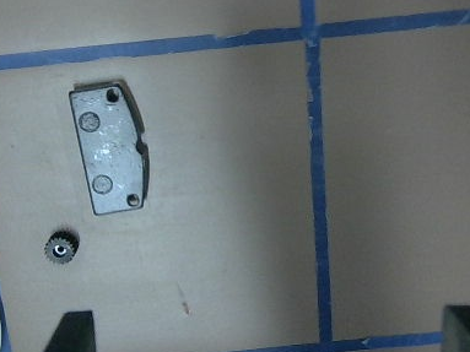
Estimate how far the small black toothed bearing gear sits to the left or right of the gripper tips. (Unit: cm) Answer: 12.8cm left
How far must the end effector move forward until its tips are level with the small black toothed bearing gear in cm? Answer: 23.7cm
